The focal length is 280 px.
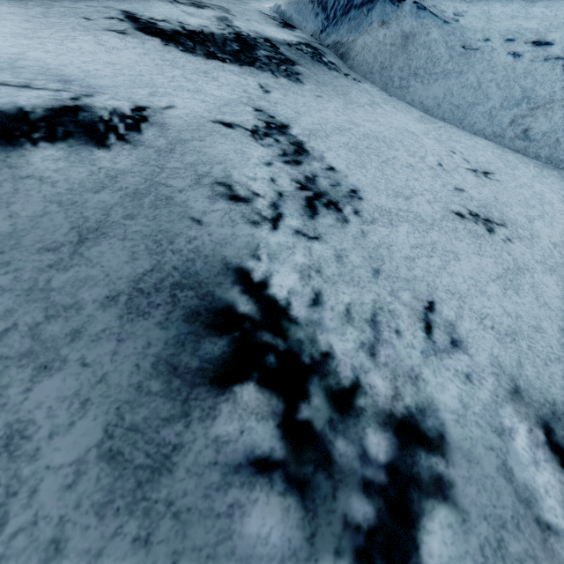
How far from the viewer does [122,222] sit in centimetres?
73

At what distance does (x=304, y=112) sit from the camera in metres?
1.63

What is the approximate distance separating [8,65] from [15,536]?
1.49 metres

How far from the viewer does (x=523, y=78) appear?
251 cm

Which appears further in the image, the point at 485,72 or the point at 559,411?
the point at 485,72

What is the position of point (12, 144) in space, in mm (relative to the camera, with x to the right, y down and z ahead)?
(-754, -386, 790)

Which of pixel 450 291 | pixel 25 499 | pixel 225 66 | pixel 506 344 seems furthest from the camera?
pixel 225 66

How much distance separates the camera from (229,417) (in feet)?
1.72

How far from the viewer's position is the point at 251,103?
146cm

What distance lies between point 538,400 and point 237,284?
2.63ft

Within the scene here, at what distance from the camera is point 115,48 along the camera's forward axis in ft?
4.76

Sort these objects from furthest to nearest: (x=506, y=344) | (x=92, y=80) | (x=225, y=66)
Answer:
(x=225, y=66) → (x=92, y=80) → (x=506, y=344)

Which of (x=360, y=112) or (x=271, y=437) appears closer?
(x=271, y=437)

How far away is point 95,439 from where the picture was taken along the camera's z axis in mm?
473

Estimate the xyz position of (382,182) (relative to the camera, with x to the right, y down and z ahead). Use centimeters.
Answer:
(46, -45, 128)

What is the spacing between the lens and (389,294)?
816 millimetres

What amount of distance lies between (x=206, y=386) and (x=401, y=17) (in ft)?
12.9

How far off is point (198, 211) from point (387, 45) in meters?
3.27

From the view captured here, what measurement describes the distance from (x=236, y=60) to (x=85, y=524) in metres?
2.32

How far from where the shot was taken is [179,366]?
0.56 meters

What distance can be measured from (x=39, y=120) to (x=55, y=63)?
21.2 inches

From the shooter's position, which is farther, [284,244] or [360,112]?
[360,112]

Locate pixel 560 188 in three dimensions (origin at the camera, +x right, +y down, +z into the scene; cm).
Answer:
(196, -66, 199)
